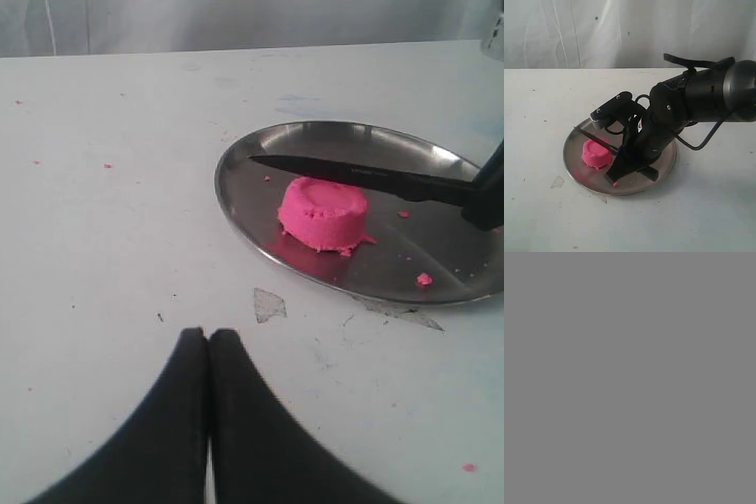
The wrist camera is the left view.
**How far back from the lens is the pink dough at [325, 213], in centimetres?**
37.8 centimetres

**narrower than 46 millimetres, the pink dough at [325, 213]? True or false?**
false

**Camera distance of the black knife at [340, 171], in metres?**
0.378 metres

